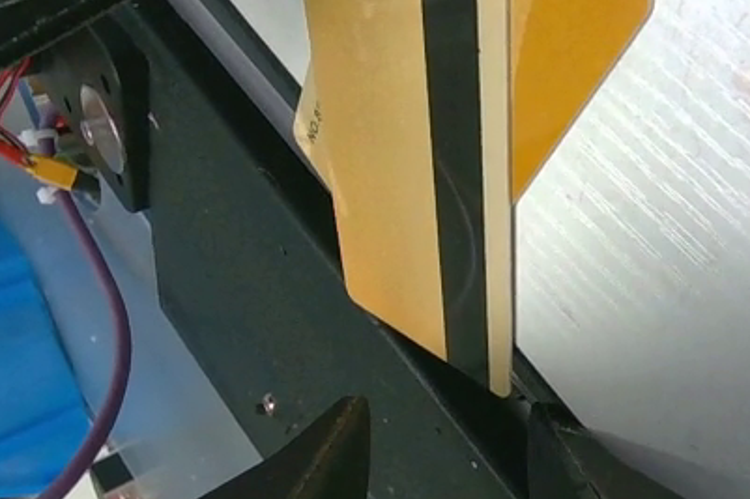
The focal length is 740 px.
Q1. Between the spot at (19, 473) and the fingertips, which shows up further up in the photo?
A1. the fingertips

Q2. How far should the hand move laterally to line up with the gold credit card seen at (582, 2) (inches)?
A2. right by 0.7in

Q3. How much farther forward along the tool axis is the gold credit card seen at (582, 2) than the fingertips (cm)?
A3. 1.0cm

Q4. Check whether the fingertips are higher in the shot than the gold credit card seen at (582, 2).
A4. no

